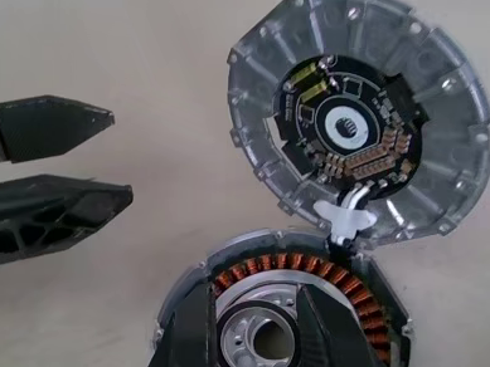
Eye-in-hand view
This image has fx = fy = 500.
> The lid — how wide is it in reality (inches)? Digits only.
3.5
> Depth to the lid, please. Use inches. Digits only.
6.4
